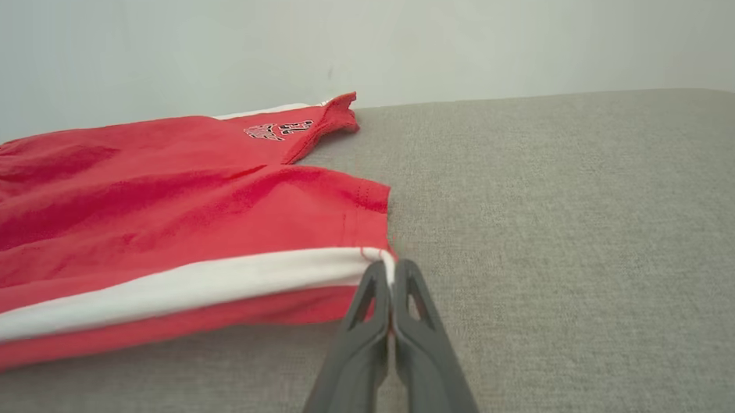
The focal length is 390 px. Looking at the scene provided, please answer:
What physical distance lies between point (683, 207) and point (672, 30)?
0.43m

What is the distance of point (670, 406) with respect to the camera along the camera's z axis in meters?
0.12

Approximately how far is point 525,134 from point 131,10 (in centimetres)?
57.7

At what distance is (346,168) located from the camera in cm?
28.6

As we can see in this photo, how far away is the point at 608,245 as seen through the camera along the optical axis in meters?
0.19

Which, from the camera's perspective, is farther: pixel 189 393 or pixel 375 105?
pixel 375 105

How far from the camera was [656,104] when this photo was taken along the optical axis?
342 mm

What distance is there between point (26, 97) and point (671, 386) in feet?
2.96

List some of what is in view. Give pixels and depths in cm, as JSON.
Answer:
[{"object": "garment", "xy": [139, 218], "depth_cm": 24.2}]

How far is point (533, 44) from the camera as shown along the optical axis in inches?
21.03

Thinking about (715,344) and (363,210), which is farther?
(363,210)

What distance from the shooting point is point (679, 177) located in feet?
0.75

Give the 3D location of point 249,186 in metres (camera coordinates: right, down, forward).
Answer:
(-0.070, -0.011, 0.245)

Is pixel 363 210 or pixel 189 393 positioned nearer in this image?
pixel 189 393

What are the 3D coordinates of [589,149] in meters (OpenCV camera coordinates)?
(0.159, -0.042, 0.270)

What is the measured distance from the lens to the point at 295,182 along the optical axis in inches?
9.90

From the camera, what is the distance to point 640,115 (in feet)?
1.05

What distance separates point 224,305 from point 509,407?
0.11 meters
